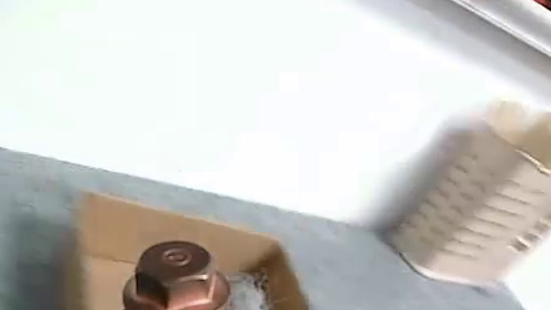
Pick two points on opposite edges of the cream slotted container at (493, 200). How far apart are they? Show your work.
True span ≈ 14.7 cm
Edge pixels: (444, 145), (538, 245)
Span in pixels = sqrt((538 - 444)^2 + (245 - 145)^2) = 137 px
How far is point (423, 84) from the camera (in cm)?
52.2
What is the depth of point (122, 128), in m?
0.463
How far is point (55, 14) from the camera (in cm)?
38.9
